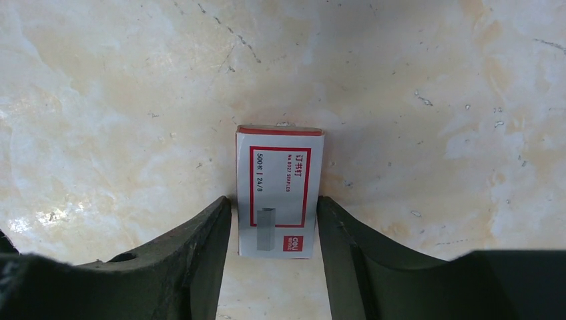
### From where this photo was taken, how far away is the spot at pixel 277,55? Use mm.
123

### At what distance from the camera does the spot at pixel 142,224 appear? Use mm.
156

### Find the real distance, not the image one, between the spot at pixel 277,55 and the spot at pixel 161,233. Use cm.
11.2

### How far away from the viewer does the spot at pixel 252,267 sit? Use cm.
16.9

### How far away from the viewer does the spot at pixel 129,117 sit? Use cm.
13.3

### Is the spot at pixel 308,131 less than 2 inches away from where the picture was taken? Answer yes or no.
No

